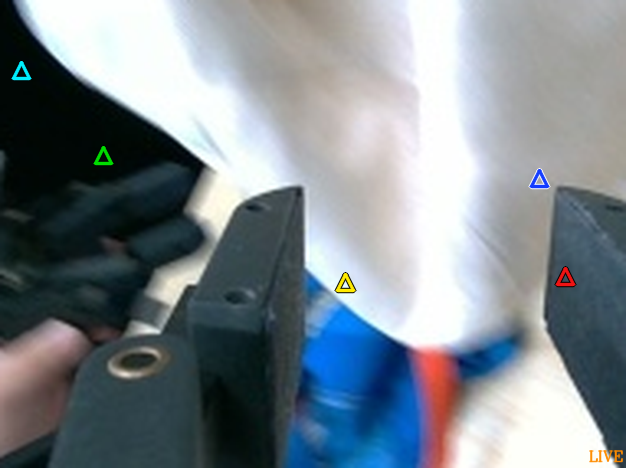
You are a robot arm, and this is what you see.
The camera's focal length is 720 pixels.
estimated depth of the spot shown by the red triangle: 9.5 cm
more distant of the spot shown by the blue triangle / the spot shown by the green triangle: The spot shown by the green triangle
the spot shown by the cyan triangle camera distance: 109.7 cm
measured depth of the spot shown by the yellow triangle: 17.9 cm
